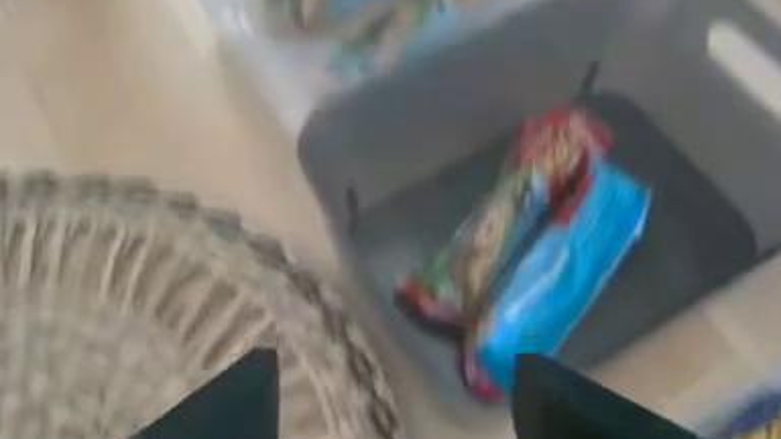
Input: State whether the grey bin at (692, 143) appears left or right of the gripper.
Output: Right
Input: Tell me the along-axis distance from the gripper's tips to the grey bin at (692, 143). (in metres) No need to be exact.
Output: 0.23 metres
